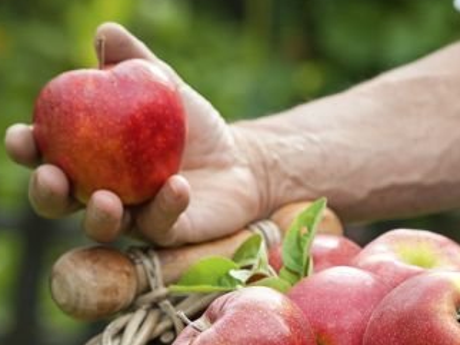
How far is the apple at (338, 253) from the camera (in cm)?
188.5
